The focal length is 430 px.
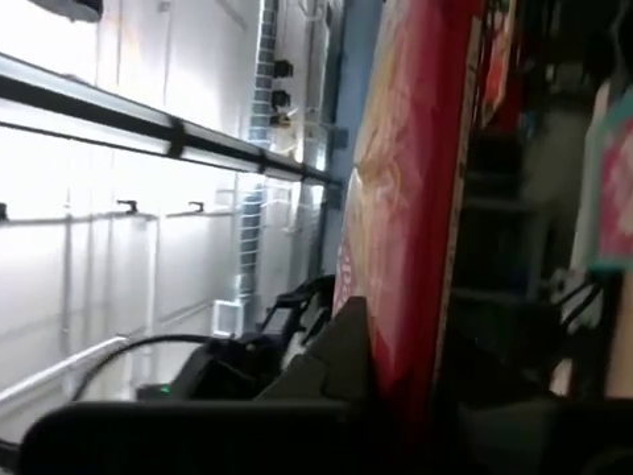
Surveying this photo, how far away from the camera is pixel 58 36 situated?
7.935 feet

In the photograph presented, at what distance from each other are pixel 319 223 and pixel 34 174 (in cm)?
317.6

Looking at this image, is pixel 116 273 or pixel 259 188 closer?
pixel 116 273

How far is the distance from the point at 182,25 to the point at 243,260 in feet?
7.05

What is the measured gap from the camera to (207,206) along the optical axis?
389.3 centimetres

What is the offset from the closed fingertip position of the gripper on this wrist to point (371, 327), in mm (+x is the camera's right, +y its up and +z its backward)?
(-3, 1, 25)

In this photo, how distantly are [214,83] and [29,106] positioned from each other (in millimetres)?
2809

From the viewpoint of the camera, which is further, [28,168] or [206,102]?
[206,102]

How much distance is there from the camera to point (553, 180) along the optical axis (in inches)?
117.45

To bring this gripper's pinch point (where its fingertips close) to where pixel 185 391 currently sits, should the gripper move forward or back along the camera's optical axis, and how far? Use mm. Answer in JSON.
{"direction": "forward", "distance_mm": 176}

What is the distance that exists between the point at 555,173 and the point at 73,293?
3.35 meters

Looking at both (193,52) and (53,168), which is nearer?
(53,168)

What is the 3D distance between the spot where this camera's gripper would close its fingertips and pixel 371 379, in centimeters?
3.5

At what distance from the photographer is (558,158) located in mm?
3015

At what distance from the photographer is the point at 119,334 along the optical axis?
3.16 meters

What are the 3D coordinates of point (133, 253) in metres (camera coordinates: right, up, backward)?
(-1.343, -0.122, -3.175)

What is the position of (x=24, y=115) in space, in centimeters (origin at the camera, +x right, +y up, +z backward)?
(-78.7, 32.9, -116.7)

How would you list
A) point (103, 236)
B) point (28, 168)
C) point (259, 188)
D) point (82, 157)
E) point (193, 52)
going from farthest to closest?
point (259, 188)
point (193, 52)
point (103, 236)
point (82, 157)
point (28, 168)

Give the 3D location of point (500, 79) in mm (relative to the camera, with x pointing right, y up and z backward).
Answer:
(1198, 1026, -2730)

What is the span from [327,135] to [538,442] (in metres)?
5.11

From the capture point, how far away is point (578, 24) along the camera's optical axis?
240.0cm

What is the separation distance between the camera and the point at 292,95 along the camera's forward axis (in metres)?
4.63

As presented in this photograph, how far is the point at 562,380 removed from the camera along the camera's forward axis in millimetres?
651

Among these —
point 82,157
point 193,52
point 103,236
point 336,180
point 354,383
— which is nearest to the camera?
point 354,383

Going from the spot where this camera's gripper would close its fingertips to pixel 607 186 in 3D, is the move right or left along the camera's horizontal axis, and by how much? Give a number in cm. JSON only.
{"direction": "right", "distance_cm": 32.9}

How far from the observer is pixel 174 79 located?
3313 mm

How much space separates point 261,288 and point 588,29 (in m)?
3.53
